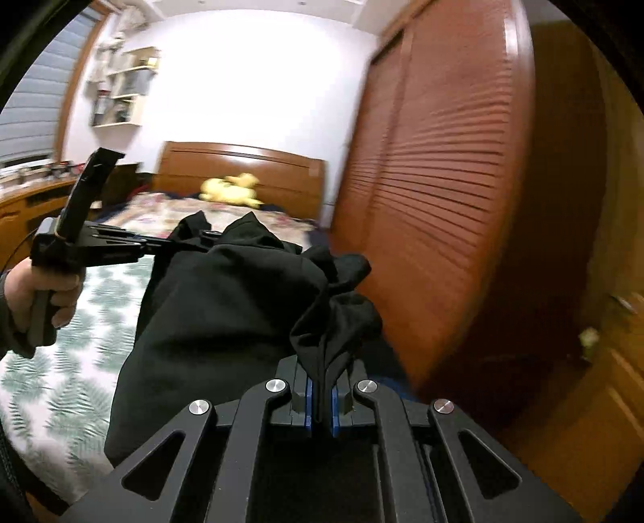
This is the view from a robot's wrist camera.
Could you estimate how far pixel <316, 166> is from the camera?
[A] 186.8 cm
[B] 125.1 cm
[A]
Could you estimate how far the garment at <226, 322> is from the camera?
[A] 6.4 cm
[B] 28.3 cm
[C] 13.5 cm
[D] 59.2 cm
[C]
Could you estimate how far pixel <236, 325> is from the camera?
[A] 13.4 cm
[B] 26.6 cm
[A]
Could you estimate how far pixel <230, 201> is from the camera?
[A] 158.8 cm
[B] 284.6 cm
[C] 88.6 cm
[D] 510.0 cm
[A]
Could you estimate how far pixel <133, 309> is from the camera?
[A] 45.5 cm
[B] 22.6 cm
[A]
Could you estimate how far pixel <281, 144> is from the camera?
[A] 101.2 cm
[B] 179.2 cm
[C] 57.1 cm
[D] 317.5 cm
[B]
